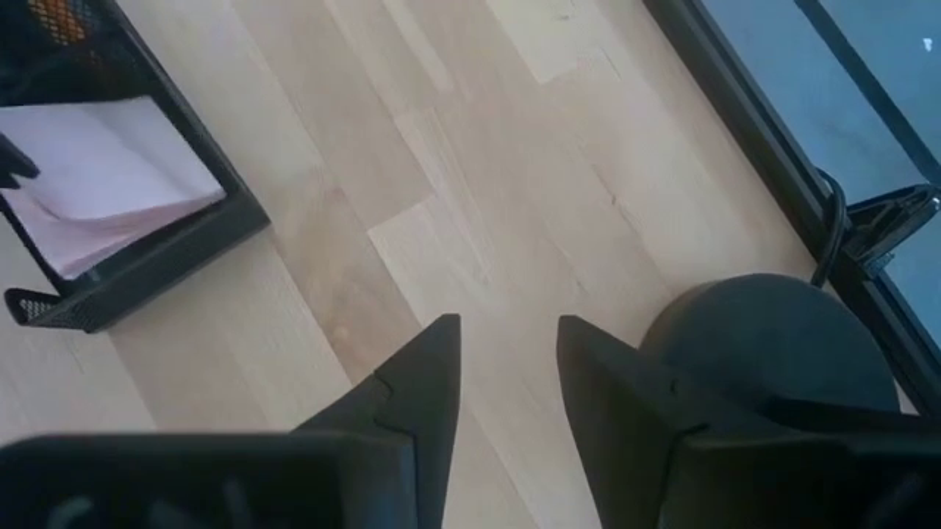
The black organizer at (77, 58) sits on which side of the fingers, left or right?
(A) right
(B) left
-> B
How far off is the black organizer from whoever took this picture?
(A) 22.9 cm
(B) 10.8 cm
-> A
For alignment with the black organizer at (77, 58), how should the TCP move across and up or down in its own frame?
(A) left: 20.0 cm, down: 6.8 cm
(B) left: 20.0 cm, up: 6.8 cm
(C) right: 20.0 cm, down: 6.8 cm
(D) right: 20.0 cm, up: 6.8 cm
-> B
